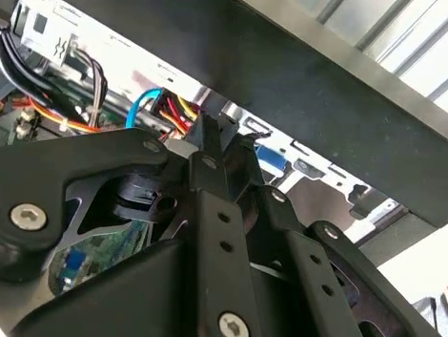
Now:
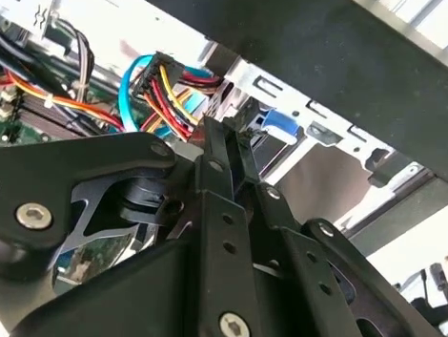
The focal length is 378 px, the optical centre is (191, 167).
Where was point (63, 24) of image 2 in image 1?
[80, 54]
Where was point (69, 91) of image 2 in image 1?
[83, 113]
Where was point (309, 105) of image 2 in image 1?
[293, 144]
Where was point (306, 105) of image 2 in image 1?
[290, 144]
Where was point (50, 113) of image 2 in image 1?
[64, 133]
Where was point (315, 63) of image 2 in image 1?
[297, 109]
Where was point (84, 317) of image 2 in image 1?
on the gripper
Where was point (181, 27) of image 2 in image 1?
[180, 73]
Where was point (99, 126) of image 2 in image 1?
hidden
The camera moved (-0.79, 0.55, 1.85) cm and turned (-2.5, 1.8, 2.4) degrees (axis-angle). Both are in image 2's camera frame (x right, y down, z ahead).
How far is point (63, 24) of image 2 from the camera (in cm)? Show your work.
Same point in image 1: (80, 54)
Lens distortion: small
With the camera's turn undone = (80, 54) rotated by (2.5, -1.8, -2.4) degrees = (60, 40)
Parallax in y = 40 − 24 = 16 px
Pixels from centre = 40 − 167 = -127 px
Depth = (focal length × move down − pixels from centre × move ahead) ÷ parallax = (378 × 0.55 − (-127) × 1.85) ÷ 16 = (207.9 − (-234.95)) ÷ 16 = 442.85 ÷ 16 = 27.7 cm
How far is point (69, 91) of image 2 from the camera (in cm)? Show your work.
Same point in image 1: (83, 113)
Lens distortion: small
With the camera's turn undone = (83, 113) rotated by (2.5, -1.8, -2.4) degrees = (67, 100)
Parallax in y = 100 − 91 = 9 px, too small to triangulate
Estimated depth ≈ 32.2 cm
